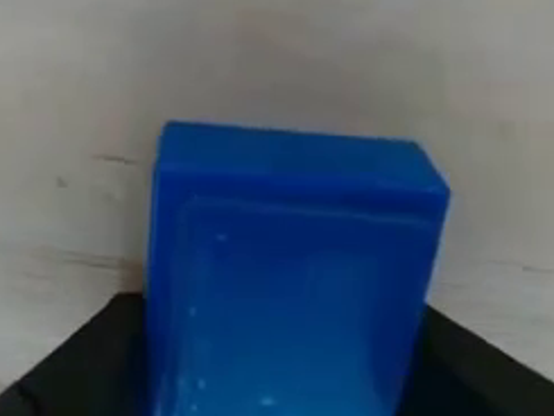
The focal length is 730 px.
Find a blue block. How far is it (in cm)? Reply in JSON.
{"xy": [295, 213], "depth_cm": 8.3}
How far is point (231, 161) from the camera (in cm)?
8.5
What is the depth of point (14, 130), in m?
0.098
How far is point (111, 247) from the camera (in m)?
0.106
